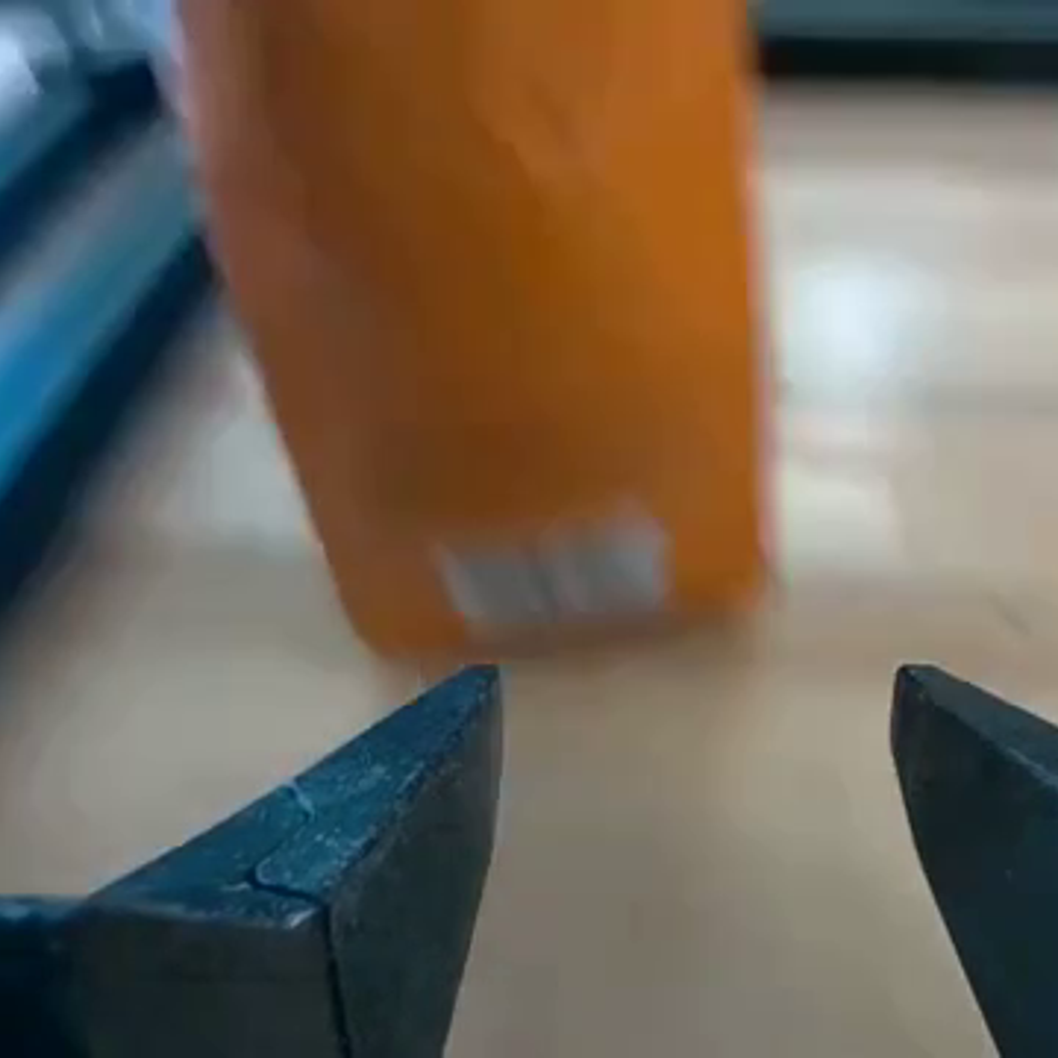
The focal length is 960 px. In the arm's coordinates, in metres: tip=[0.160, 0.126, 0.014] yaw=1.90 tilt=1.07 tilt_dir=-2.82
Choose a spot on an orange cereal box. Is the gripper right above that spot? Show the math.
Orange cereal box: pixel (504, 324)
Where the gripper would land: (682, 832)
Error right in the image ~ -0.023 m
Error up in the image ~ 0.030 m
Image right, in the arm's axes = (cos(yaw), sin(yaw)) = (cos(1.90), sin(1.90)) = (-0.323, 0.946)
Image up, in the arm's axes = (-sin(yaw), cos(yaw)) = (-0.946, -0.323)
Move = error right * image right + error up * image up = -0.023 * (-0.323, 0.946) + 0.030 * (-0.946, -0.323) = (-0.021, -0.031) m
Goal = tip + move = (0.160, 0.126) + (-0.021, -0.031) = (0.139, 0.095) m
Distance to move = sqrt((-0.021)**2 + (-0.031)**2) = 0.037 m
Lined up (within 0.02 m)? 0.037 >= 0.02, so no
